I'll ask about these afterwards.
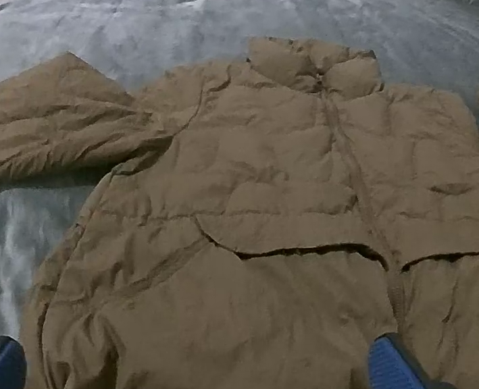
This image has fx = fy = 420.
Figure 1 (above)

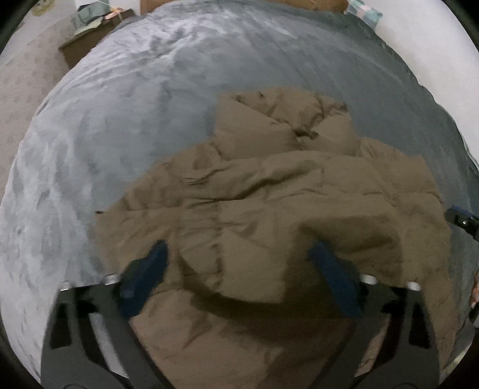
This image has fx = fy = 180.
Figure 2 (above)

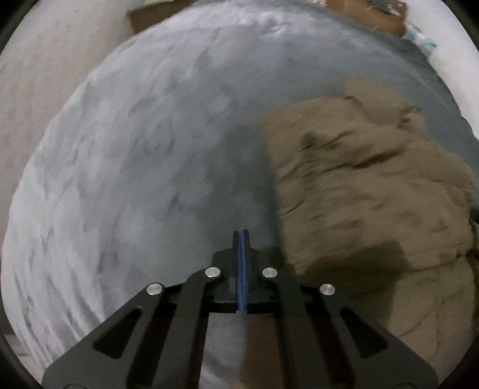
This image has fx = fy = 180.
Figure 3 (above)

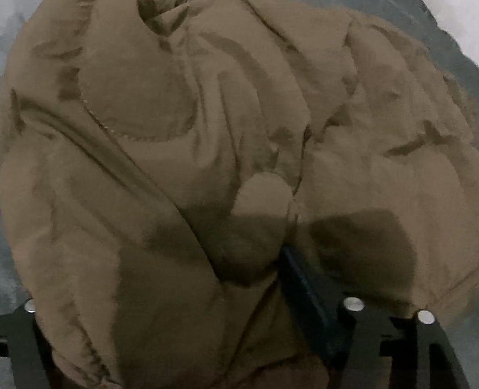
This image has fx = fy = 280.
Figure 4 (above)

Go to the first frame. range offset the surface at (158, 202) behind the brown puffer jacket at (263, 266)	6.1 cm
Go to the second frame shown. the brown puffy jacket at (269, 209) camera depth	15.3 cm
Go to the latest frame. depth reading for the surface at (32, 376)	4.0 cm
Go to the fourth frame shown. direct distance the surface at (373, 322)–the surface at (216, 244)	6.0 cm
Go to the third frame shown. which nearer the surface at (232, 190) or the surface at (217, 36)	the surface at (232, 190)
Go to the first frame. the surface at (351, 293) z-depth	29.6 cm
